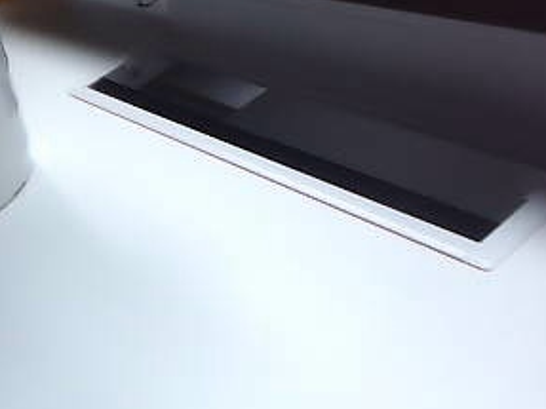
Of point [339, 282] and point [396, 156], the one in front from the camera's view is point [339, 282].
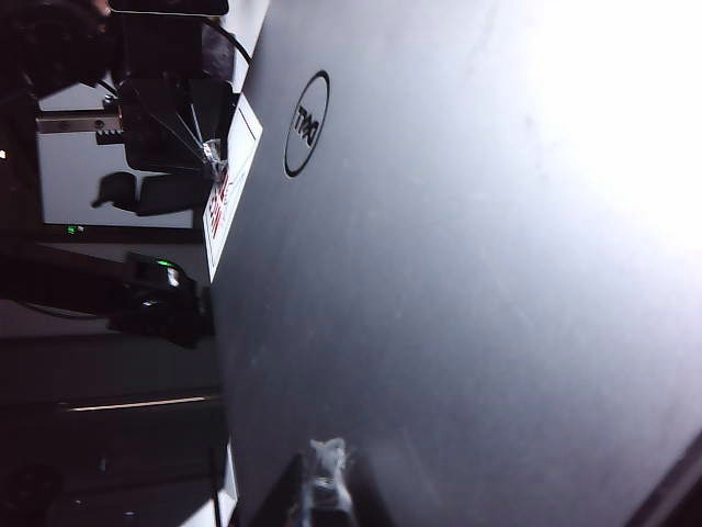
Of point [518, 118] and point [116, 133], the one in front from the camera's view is point [518, 118].
